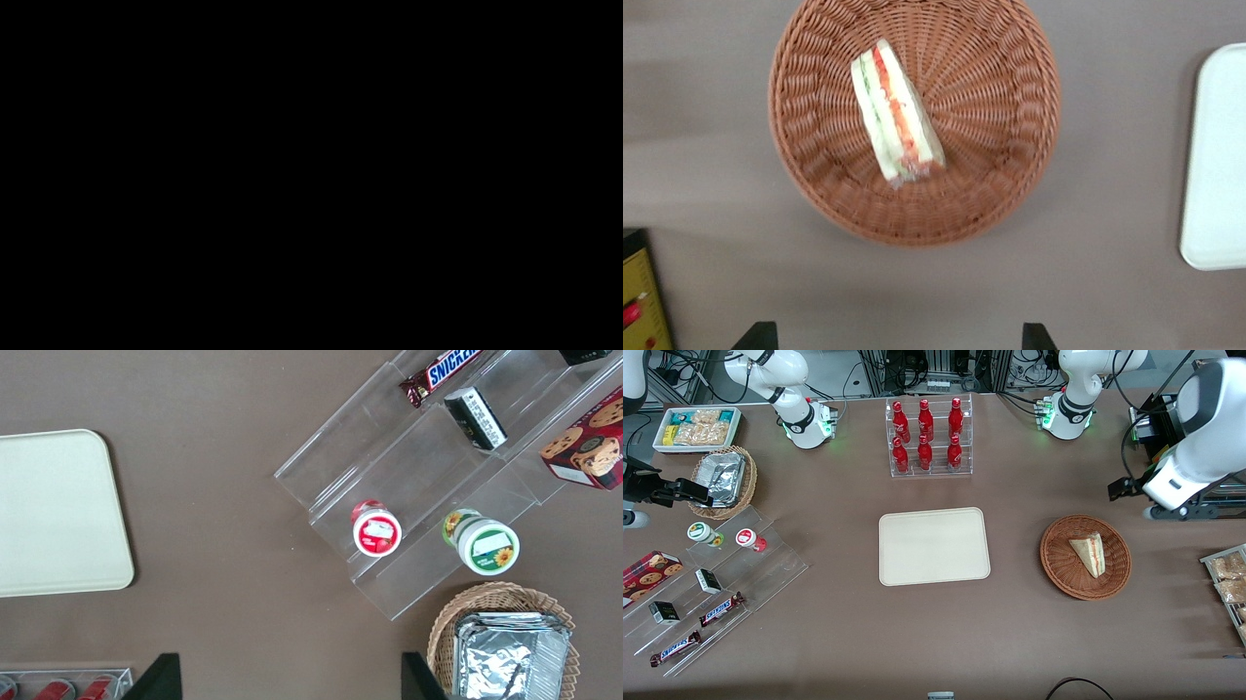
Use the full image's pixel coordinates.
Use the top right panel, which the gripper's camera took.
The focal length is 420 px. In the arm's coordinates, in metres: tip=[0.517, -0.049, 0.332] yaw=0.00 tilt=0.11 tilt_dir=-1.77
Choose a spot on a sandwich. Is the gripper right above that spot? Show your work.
Sandwich: pixel (896, 116)
Spot straight below the gripper: (928, 161)
Gap right in the image ≈ -0.025 m
Gap up in the image ≈ 0.062 m
Image right, in the arm's axes = (cos(yaw), sin(yaw)) = (cos(0.00), sin(0.00)) = (1.000, 0.000)
Image up, in the arm's axes = (-sin(yaw), cos(yaw)) = (0.000, 1.000)
Move = gap right * image right + gap up * image up = -0.025 * (1.000, 0.000) + 0.062 * (0.000, 1.000) = (-0.025, 0.062) m
New position = tip + move = (0.517, -0.049) + (-0.025, 0.062) = (0.492, 0.013) m
Length of the move = sqrt((-0.025)^2 + 0.062^2) = 0.067 m
Lined up (within 0.02 m)? 0.067 >= 0.02, so no
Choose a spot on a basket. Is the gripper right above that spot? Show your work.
Basket: pixel (1017, 170)
Spot straight below the gripper: (928, 161)
Gap right in the image ≈ 0.097 m
Gap up in the image ≈ -0.003 m
Image right, in the arm's axes = (cos(yaw), sin(yaw)) = (cos(0.00), sin(0.00)) = (1.000, 0.000)
Image up, in the arm's axes = (-sin(yaw), cos(yaw)) = (0.000, 1.000)
Move = gap right * image right + gap up * image up = 0.097 * (1.000, 0.000) + (-0.003) * (0.000, 1.000) = (0.097, -0.003) m
New position = tip + move = (0.517, -0.049) + (0.097, -0.003) = (0.614, -0.052) m
Length of the move = sqrt(0.097^2 + (-0.003)^2) = 0.097 m
Lined up (within 0.02 m)? 0.097 >= 0.02, so no
